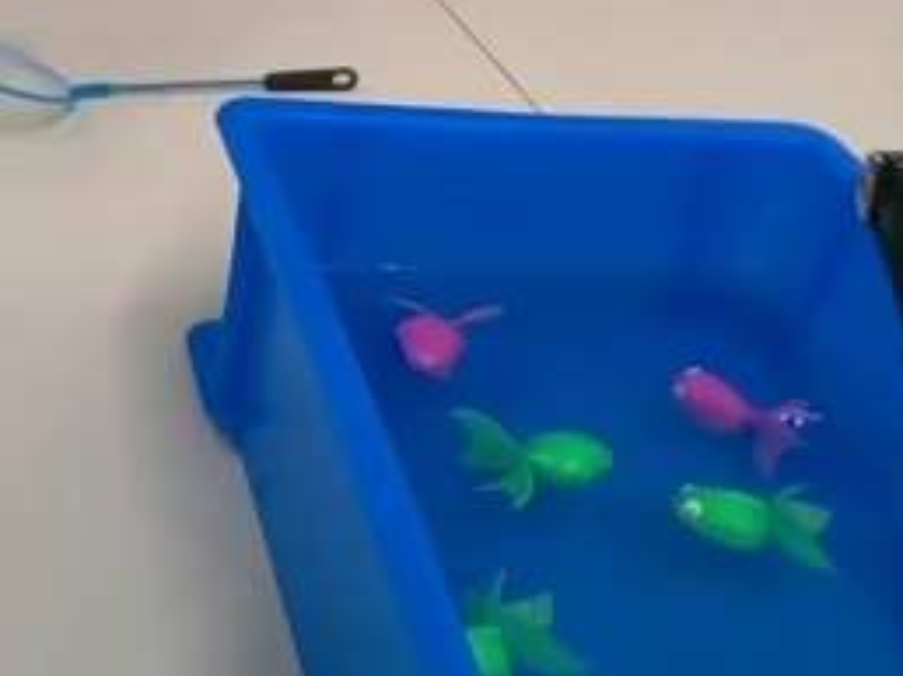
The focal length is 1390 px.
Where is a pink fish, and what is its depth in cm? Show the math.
Location: (719, 404)
Edges: (698, 369), (791, 444)
Span in pixels = sqrt((791 - 698)^2 + (444 - 369)^2) = 119 px
Actual span: about 3.2 cm
Depth = focal length * actual span / span in pixels = 1390 * 3.2 / 119 = 37.4 cm
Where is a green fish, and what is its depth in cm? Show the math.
Location: (561, 457)
Edges: (465, 452), (592, 479)
Span in pixels = sqrt((592 - 465)^2 + (479 - 452)^2) = 130 px
Actual span: about 3.3 cm
Depth = focal length * actual span / span in pixels = 1390 * 3.3 / 130 = 35.3 cm
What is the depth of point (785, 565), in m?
0.342
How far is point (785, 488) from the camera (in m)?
0.367
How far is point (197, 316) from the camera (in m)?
0.402
